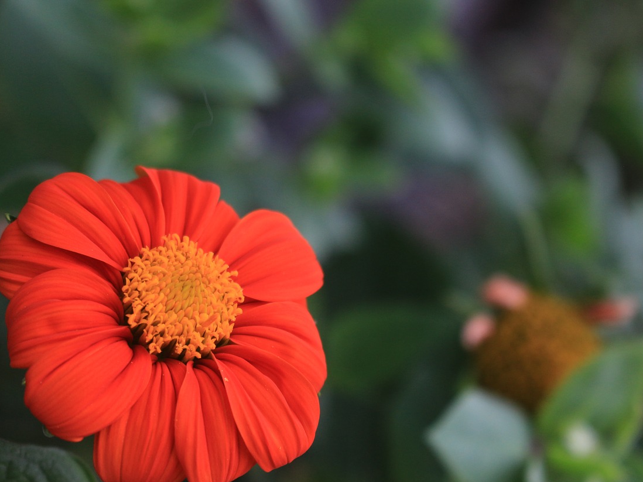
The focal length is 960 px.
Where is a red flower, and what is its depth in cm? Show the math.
Location: (163, 327)
Endpoints: (23, 208), (304, 451)
Size in the image = sqrt((304 - 23)**2 + (451 - 208)**2) = 371 px
Actual size ~ 6.5 cm
Depth = focal length * actual size / size in the image = 960 * 6.5 / 371 = 16.8 cm
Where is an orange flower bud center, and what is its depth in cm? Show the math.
Location: (179, 298)
Endpoints: (145, 248), (212, 349)
Size in the image = sqrt((212 - 145)**2 + (349 - 248)**2) = 121 px
Actual size ~ 2.2 cm
Depth = focal length * actual size / size in the image = 960 * 2.2 / 121 = 17.5 cm
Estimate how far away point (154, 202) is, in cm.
17.7
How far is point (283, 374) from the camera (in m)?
0.17
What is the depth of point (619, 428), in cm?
26.0
